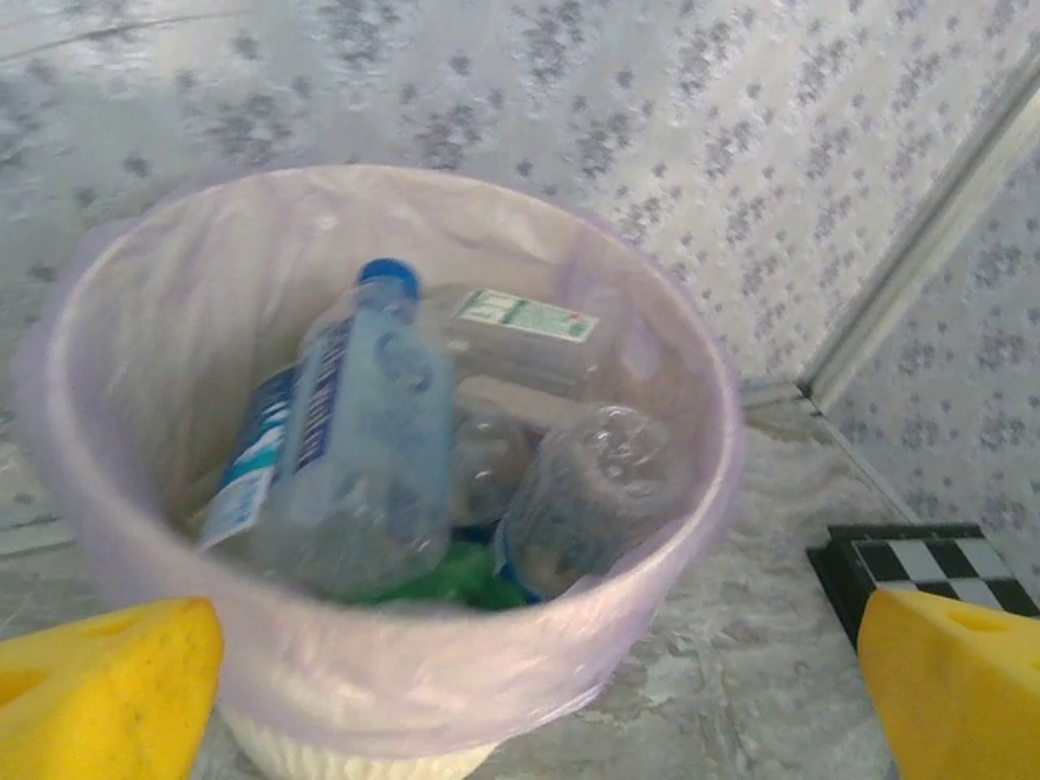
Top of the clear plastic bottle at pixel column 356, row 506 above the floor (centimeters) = 29.3
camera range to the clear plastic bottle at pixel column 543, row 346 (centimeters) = 36.6
